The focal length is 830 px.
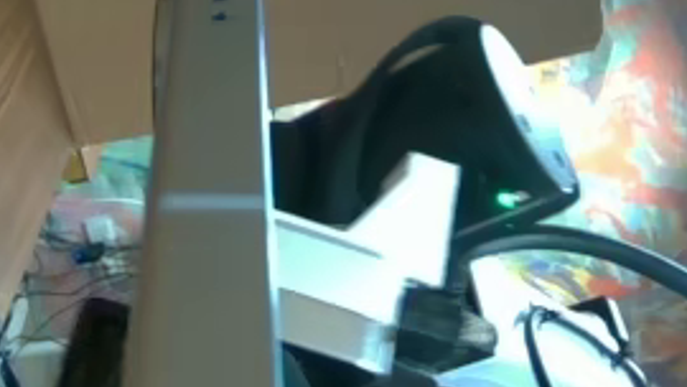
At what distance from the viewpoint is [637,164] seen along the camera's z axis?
9.948 feet

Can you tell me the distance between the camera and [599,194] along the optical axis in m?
3.076

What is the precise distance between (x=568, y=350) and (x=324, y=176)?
0.215 meters

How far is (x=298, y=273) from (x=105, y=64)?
86.3 centimetres

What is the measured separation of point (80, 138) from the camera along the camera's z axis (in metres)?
1.008

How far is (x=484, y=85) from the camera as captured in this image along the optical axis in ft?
0.802

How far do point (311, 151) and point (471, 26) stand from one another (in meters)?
0.067

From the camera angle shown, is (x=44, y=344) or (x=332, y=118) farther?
(x=44, y=344)

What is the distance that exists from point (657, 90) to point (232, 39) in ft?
9.892

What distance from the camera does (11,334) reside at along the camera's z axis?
0.691 meters

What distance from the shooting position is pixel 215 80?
0.096 m

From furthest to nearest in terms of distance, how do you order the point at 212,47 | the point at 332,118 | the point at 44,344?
the point at 44,344
the point at 332,118
the point at 212,47

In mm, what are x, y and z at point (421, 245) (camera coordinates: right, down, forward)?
(15, 10, 170)

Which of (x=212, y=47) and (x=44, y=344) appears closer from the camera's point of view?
(x=212, y=47)

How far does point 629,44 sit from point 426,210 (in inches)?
111.50

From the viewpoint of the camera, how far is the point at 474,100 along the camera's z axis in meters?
0.245

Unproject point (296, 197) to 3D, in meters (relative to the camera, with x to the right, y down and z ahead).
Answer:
(-0.016, 0.001, 0.273)

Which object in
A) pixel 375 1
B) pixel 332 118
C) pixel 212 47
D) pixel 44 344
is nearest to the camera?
pixel 212 47

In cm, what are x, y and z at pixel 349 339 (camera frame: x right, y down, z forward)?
(0.0, 2.8, 16.4)

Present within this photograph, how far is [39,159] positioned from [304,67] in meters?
0.324

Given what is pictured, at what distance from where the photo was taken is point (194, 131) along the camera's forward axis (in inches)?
3.51

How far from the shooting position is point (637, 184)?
10.072ft
